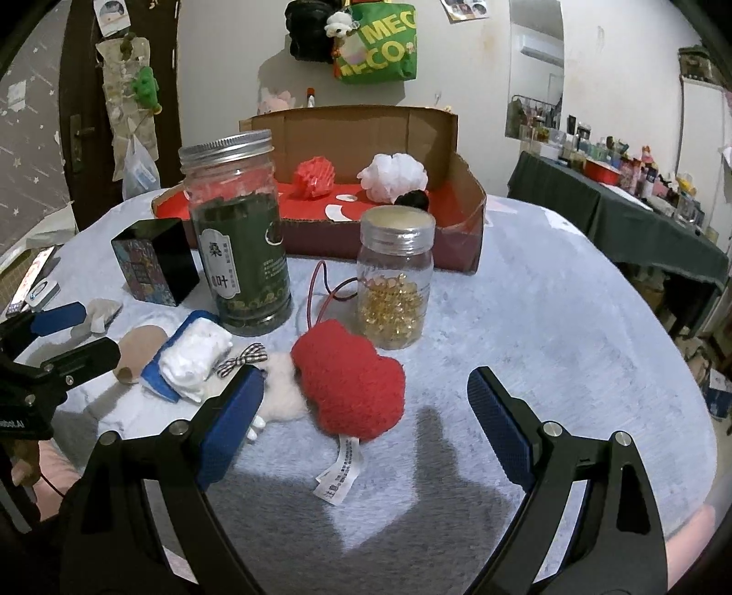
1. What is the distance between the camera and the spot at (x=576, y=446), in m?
0.052 m
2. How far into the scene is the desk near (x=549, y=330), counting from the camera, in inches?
7.1 in
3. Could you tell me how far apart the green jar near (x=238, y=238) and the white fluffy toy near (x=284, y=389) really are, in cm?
8.4 cm
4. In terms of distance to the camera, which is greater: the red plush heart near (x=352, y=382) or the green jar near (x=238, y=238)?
The green jar
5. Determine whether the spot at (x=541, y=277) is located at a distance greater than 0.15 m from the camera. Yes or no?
Yes
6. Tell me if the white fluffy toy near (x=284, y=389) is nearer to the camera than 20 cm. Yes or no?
Yes
